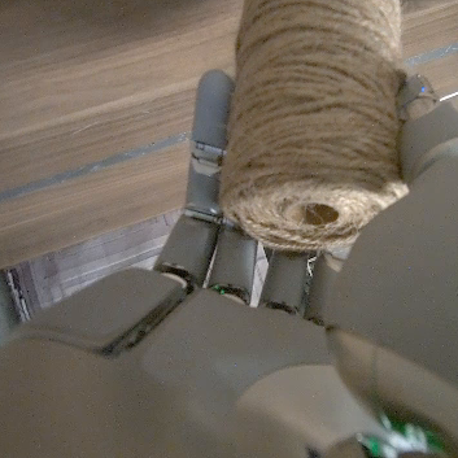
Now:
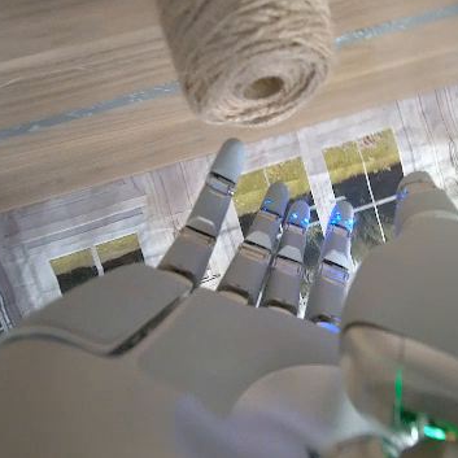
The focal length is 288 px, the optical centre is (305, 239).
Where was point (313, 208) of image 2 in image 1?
hidden
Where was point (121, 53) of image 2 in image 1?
[181, 97]
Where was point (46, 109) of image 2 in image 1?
[108, 150]
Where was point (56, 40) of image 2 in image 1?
[133, 88]
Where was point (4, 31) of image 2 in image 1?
[96, 83]
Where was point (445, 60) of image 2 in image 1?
[451, 91]
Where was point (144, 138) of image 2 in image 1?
[182, 175]
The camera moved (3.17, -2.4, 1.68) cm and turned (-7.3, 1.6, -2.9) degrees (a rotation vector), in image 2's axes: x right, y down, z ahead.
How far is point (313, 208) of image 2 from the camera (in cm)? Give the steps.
Same point in image 1: hidden, so can't triangulate
Depth: about 57.1 cm
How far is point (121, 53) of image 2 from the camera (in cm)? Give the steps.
Same point in image 1: (181, 97)
Lens distortion: small, but non-square pixels can throw off triangulation
Depth: about 23.1 cm
